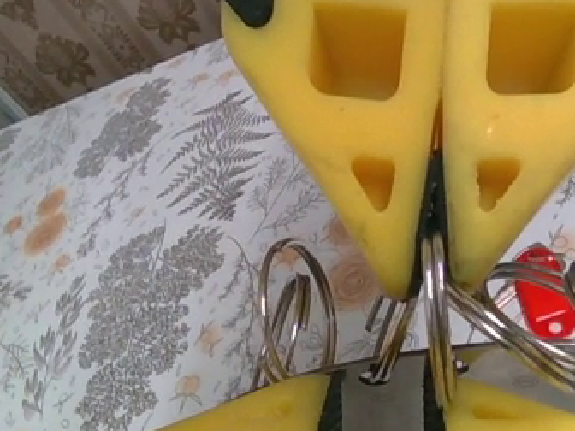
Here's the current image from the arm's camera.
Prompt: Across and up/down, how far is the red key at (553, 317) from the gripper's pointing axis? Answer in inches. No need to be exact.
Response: right 3 and down 5

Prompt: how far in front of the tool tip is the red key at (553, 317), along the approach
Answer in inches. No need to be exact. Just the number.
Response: 7

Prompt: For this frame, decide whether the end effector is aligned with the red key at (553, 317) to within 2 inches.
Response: No.

